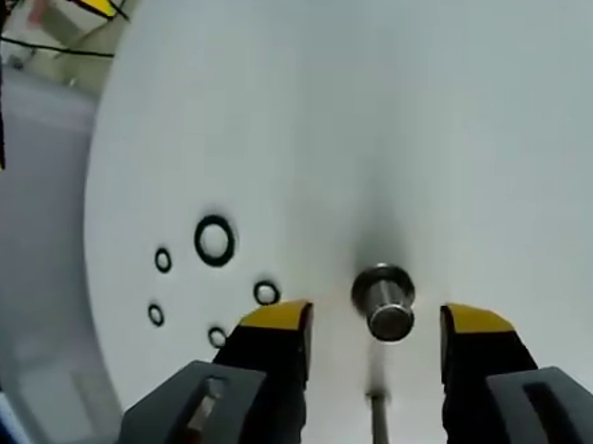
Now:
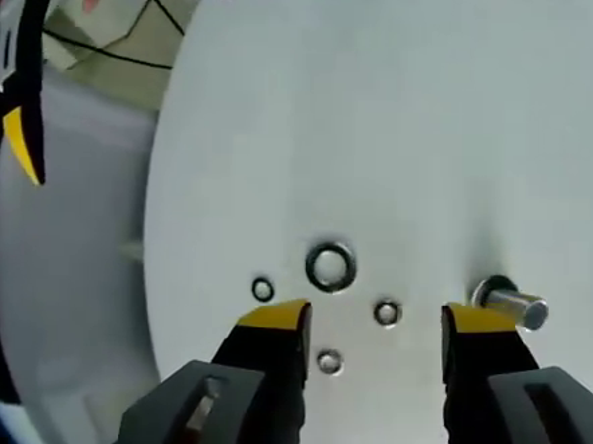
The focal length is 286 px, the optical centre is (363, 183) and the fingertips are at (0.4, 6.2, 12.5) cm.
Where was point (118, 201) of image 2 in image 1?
[67, 183]
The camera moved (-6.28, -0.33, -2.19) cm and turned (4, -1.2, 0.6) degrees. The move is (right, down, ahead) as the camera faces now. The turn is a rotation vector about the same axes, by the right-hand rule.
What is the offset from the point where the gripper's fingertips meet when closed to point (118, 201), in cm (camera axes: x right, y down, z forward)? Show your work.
Match in image 1: (67, 183)
Lens distortion: too large to triangulate
Depth ~ 19.4 cm
Right of the camera ~ -23.0 cm
Down from the camera ~ 1.7 cm
From the fingertips = (right, down, depth) - fingertips = (-23.0, 1.7, 19.4) - (0.4, 6.2, 12.5) = (-23.4, -4.5, 6.9) cm
If I closed now, would that point be between the fingertips? no
